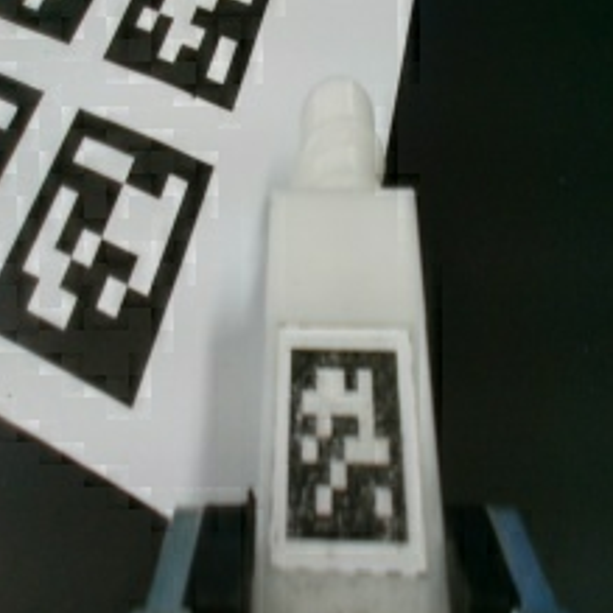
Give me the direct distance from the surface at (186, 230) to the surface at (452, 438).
0.080 m

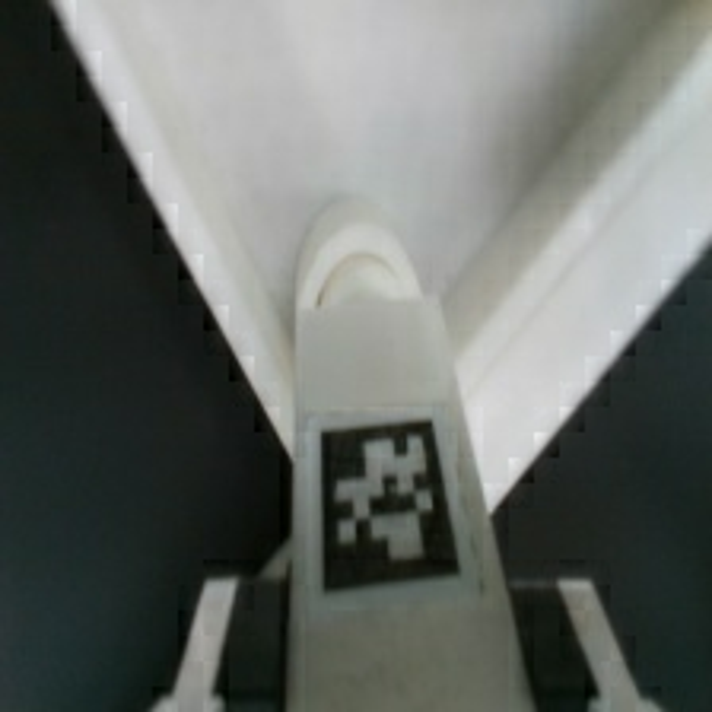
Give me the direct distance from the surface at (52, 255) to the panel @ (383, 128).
0.094 m

